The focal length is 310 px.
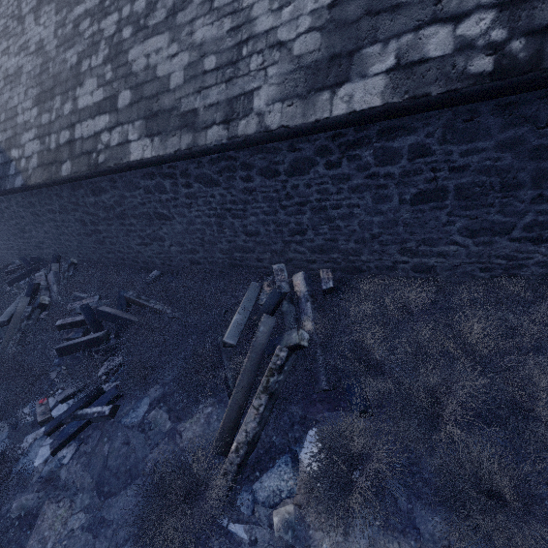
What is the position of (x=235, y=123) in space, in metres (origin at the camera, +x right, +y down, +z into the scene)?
(-0.48, -1.91, 4.05)

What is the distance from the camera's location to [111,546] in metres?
3.59

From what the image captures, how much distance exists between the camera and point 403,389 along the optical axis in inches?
140

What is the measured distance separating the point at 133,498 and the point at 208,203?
14.5 feet

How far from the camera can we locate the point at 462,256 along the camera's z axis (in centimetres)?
412

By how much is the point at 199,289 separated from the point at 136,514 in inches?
144

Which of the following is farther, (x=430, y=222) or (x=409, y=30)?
(x=430, y=222)

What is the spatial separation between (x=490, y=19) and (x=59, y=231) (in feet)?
31.5

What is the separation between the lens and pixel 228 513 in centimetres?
318

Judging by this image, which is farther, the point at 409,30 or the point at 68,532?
the point at 68,532

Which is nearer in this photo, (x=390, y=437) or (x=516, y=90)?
(x=516, y=90)

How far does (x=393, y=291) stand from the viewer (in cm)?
460

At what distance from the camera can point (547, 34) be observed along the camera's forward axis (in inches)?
98.3

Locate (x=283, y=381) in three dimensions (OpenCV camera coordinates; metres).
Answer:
(0.12, 1.44, 4.04)

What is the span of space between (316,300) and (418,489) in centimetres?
270

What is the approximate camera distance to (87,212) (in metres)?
7.17

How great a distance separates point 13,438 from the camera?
5.34 meters

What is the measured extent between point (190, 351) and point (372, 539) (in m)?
3.44

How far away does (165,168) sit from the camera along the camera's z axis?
17.1ft

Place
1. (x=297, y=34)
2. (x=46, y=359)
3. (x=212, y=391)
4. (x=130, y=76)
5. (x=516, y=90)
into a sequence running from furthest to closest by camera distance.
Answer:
(x=46, y=359)
(x=130, y=76)
(x=212, y=391)
(x=297, y=34)
(x=516, y=90)

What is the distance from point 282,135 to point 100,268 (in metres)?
7.00

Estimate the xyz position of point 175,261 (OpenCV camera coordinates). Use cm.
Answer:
(-226, -26, 717)

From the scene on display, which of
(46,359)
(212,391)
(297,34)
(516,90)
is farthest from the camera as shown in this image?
(46,359)
